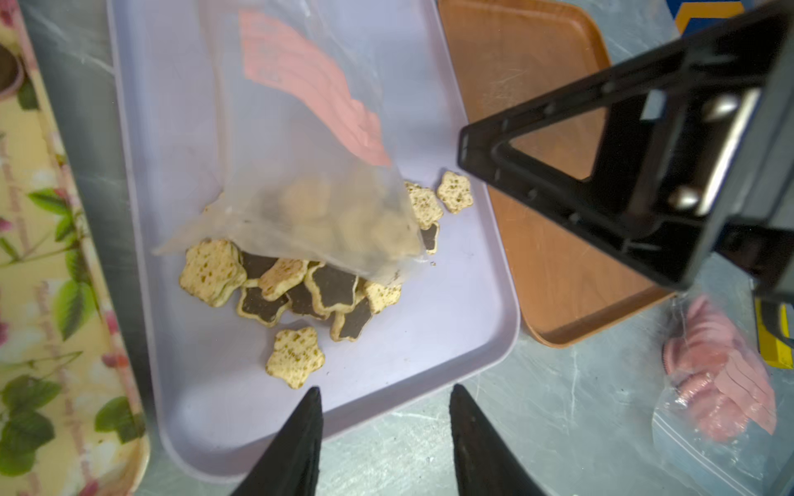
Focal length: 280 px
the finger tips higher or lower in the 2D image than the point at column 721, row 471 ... Higher.
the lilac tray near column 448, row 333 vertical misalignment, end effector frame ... Down: 2.1 inches.
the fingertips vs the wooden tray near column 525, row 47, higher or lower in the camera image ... Lower.
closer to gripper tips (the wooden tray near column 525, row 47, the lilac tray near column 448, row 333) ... The lilac tray.
